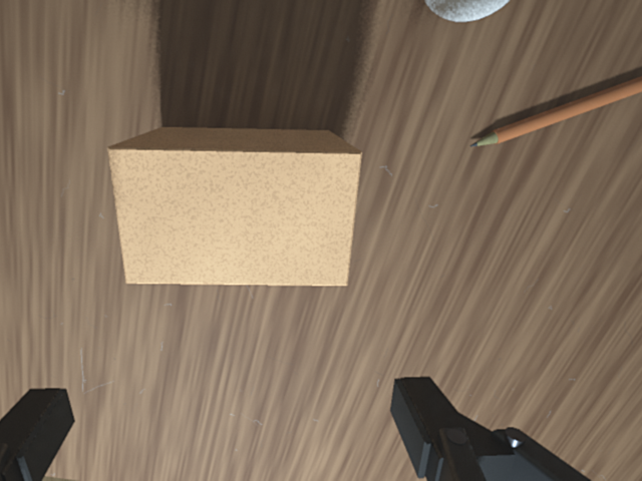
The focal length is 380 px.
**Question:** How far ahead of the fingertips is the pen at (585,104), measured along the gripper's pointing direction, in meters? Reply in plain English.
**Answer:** To be level with the pen at (585,104), the gripper must still advance 0.117 m.

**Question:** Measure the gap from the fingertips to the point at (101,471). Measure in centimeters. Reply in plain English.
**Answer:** From the end effector fingertips to the point at (101,471) it is 27.2 cm.

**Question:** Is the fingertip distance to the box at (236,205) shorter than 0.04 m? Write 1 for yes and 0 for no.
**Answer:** 0

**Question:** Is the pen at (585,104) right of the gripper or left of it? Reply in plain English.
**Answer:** To line up with the pen at (585,104), the gripper must shift right.

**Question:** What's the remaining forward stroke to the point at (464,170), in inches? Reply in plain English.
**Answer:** Measured along the approach axis, the fingertips are short of the point at (464,170) by 4.9 in.

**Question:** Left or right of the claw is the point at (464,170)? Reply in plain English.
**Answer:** From the hand's current position, the point at (464,170) is to the right.

